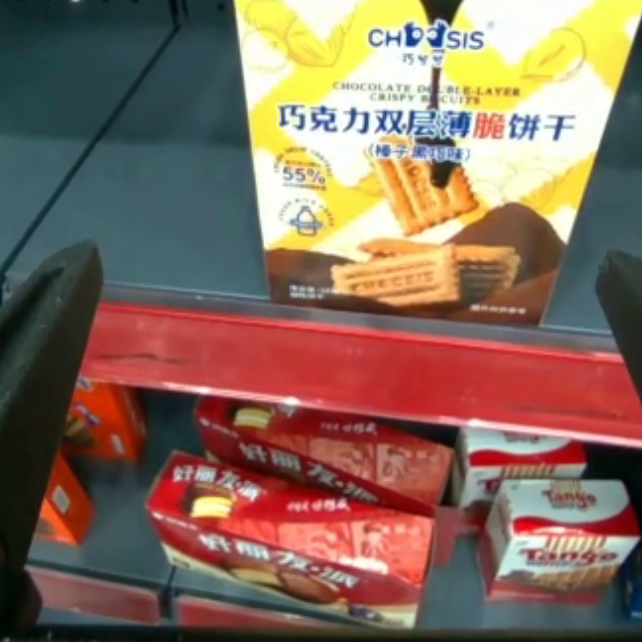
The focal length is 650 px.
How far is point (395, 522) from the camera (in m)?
0.504
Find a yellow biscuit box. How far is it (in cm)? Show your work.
Location: (436, 46)
Edges: (251, 128), (604, 126)
Span in pixels = sqrt((604 - 251)^2 + (128 - 126)^2) = 353 px
Physical span ≈ 10.9 cm
Distance from the camera = focal length * physical span / span in pixels = 650 * 10.9 / 353 = 20.1 cm
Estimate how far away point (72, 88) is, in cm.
42.7
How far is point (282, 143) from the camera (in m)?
0.213
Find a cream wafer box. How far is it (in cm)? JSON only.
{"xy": [559, 539], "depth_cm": 47.7}
